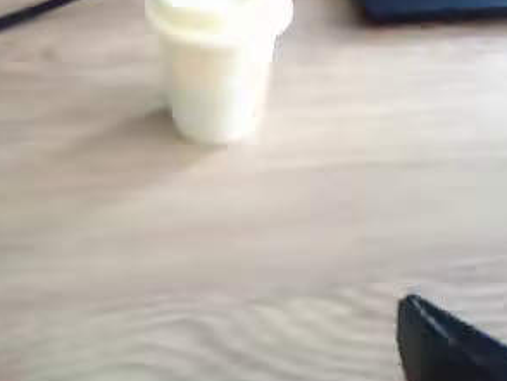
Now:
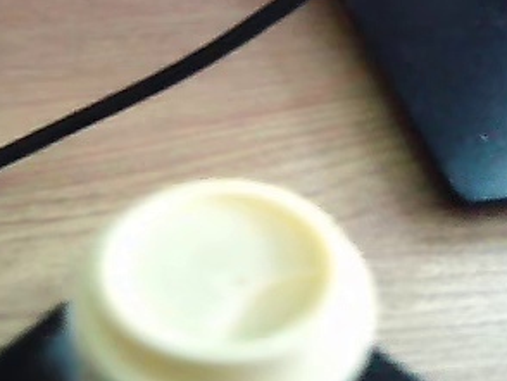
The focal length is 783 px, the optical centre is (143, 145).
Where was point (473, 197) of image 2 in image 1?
[378, 12]
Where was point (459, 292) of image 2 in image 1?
[361, 61]
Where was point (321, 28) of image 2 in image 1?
out of view
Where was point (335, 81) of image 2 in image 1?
out of view
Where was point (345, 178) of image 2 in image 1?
[305, 9]
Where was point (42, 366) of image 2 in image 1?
on the gripper
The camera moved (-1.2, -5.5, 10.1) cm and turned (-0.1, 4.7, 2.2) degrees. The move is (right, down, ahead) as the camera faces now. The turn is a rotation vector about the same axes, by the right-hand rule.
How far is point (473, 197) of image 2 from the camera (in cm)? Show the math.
In image 1: (378, 12)
Lens distortion: small
Without the rotation = (378, 12) rotated by (0.1, -4.7, -2.2) degrees = (304, 6)
Parallax in y = 6 − 197 = -191 px
Pixels from centre = 6 − 145 = -139 px
Depth = (focal length × move down − pixels from centre × move ahead) / parallax = (783 × (-5.5) − (-139) × 10.1) / (-191) = (-4306.5 − (-1403.9)) / (-191) = -2902.6 / (-191) = 15.2 cm
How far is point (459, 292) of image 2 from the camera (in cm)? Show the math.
In image 1: (361, 61)
Lens distortion: small
Without the rotation = (361, 61) rotated by (0.1, -4.7, -2.2) degrees = (290, 54)
Parallax in y = 54 − 292 = -238 px
Pixels from centre = 54 − 145 = -91 px
Depth = (focal length × move down − pixels from centre × move ahead) / parallax = (783 × (-5.5) − (-91) × 10.1) / (-238) = (-4306.5 − (-919.1)) / (-238) = -3387.4 / (-238) = 14.2 cm
